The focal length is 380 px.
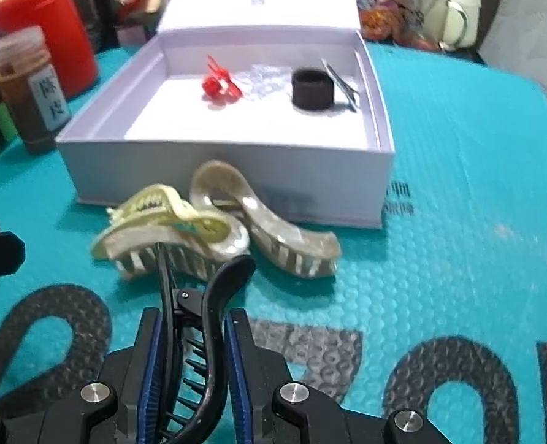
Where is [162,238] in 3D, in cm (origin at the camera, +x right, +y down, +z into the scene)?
(-5.6, 0.8, 18.7)

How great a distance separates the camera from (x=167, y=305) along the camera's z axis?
0.372ft

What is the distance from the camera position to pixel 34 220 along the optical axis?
0.247 m

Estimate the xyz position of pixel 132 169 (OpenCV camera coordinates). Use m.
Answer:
(-0.090, -0.034, 0.231)

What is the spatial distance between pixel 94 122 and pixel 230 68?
0.600 feet

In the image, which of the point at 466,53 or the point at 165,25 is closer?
the point at 165,25

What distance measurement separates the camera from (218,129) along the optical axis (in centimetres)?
31.9

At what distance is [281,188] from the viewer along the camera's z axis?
0.745 ft

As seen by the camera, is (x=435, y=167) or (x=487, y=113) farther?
(x=487, y=113)

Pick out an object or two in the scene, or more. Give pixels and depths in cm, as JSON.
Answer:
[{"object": "open lilac box", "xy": [315, 175], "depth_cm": 21.7}]

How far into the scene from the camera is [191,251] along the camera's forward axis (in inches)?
7.32

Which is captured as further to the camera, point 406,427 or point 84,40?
point 84,40

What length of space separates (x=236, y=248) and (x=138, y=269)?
6.0cm

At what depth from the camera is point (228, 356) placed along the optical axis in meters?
0.100

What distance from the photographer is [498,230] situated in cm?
23.5

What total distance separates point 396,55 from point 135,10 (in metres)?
0.346

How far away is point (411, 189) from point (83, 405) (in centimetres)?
25.1

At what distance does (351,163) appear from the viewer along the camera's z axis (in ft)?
0.685
